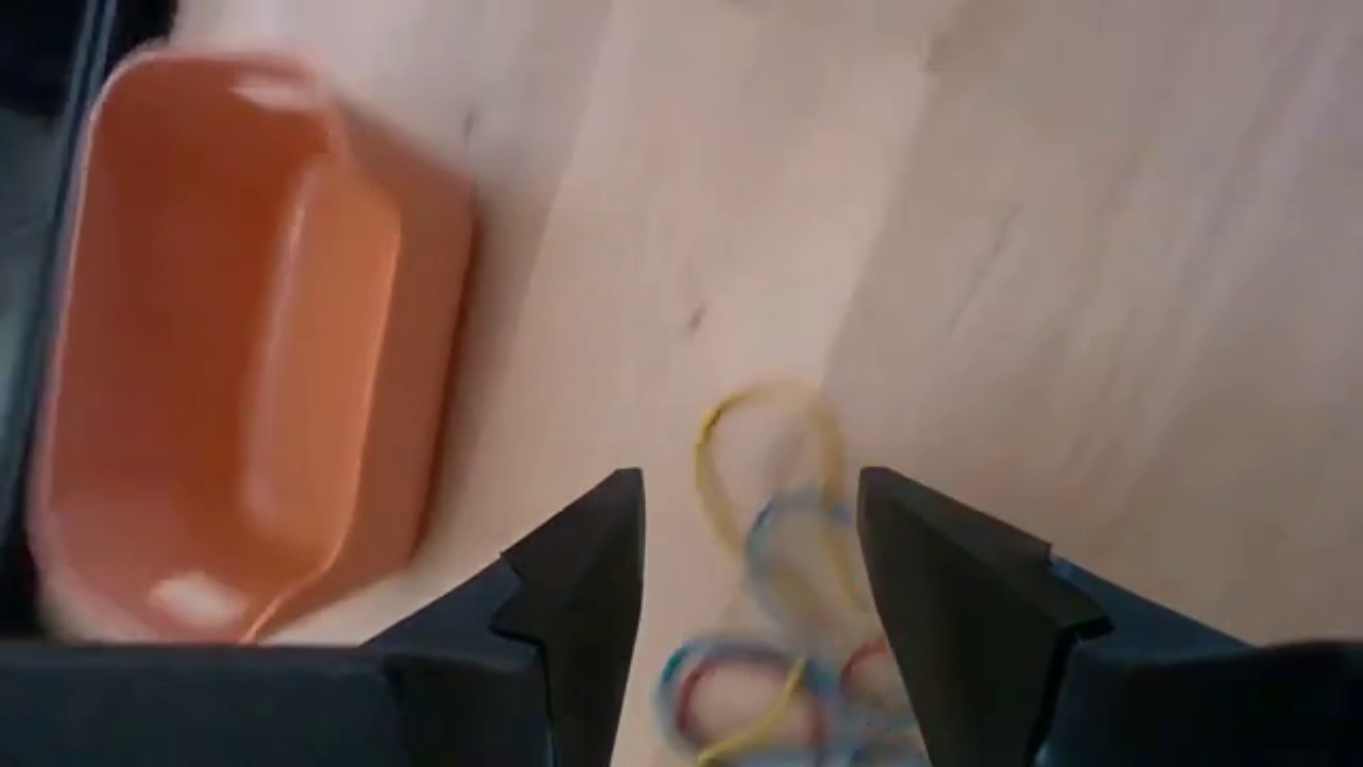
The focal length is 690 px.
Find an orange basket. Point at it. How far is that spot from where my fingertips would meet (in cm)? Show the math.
Where the fingertips would meet: pixel (751, 512), depth ≈ 11.0 cm
Orange basket: pixel (239, 429), depth ≈ 24.0 cm
Ahead = object depth − fingertip depth = 24.0 − 11.0 = 13.0 cm
Right of the fingertips ≈ -16.7 cm
Down from the fingertips ≈ -0.6 cm
Straight-line distance = √(ahead² + right² + down²) = √(13.0² + (-16.7)² + (-0.6)²) = 21.2 cm
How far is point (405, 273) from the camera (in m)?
0.177
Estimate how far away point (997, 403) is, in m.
0.152
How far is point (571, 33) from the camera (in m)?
0.198
